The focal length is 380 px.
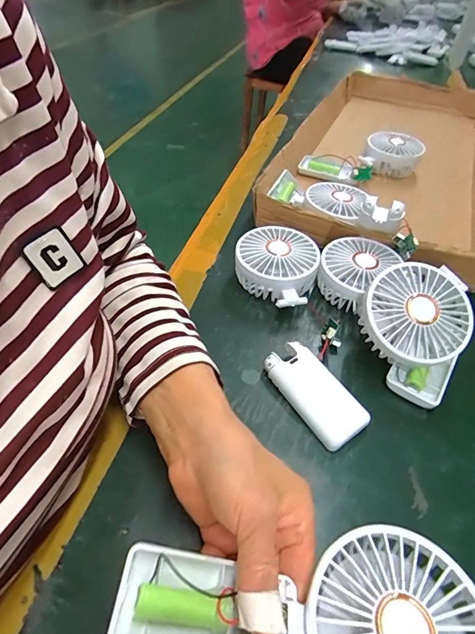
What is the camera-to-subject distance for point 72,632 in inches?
8.79

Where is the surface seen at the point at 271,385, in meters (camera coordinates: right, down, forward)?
(0.030, 0.059, 0.333)

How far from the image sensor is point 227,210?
51.9cm

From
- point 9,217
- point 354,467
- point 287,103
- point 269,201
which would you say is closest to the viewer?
point 9,217

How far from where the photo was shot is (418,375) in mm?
327

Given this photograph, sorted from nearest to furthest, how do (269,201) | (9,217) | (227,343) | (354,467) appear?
(9,217) < (354,467) < (227,343) < (269,201)

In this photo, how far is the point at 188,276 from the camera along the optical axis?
424 mm

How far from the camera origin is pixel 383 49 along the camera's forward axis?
1.090m

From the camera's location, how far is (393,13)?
4.390 feet

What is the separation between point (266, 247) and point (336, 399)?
0.168 meters

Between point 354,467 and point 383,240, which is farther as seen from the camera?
point 383,240

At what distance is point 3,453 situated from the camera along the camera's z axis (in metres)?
0.175

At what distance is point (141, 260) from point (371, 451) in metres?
0.242

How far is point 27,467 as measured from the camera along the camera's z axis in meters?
0.193

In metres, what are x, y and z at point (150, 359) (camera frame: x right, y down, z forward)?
(-0.061, 0.030, 0.271)

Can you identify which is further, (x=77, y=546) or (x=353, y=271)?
(x=353, y=271)

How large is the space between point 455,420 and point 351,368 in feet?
0.304

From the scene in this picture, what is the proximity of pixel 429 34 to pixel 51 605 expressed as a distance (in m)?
1.637

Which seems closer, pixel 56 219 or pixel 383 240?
pixel 56 219

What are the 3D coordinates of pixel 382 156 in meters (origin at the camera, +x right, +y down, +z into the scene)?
(0.220, -0.244, 0.564)

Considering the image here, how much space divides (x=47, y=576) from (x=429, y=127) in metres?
0.898

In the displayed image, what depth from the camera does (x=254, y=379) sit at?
339mm

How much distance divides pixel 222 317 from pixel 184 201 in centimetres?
185.6
